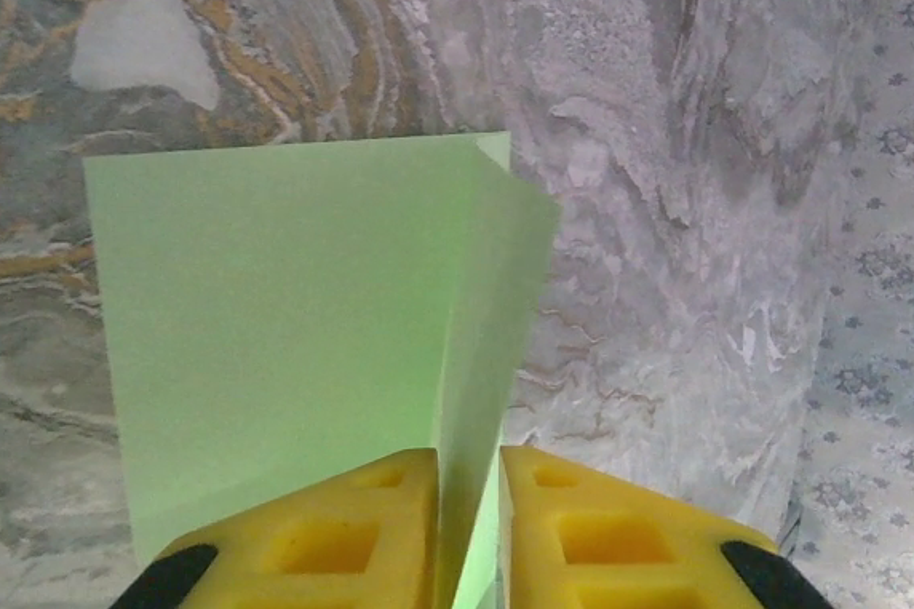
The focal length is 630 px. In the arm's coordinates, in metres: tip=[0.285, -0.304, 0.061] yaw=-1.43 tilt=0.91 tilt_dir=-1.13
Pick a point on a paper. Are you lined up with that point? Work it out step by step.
Paper: at (318, 304)
Where the gripper would land if lowered vertically: (288, 398)
Error right in the picture: about 0.007 m
Error up in the picture: about 0.017 m
Picture right, in the arm's axes = (cos(yaw), sin(yaw)) = (cos(-1.43), sin(-1.43)) = (0.140, -0.990)
Picture up, in the arm's axes = (-sin(yaw), cos(yaw)) = (0.990, 0.140)
Move = error right * picture right + error up * picture up = 0.007 * (0.140, -0.990) + 0.017 * (0.990, 0.140) = (0.018, -0.005) m
Target = tip + move = (0.285, -0.304) + (0.018, -0.005) = (0.303, -0.309) m
Distance to move = sqrt(0.018^2 + (-0.005)^2) = 0.019 m
Lined up (within 0.02 m)? 0.019 < 0.02, so yes
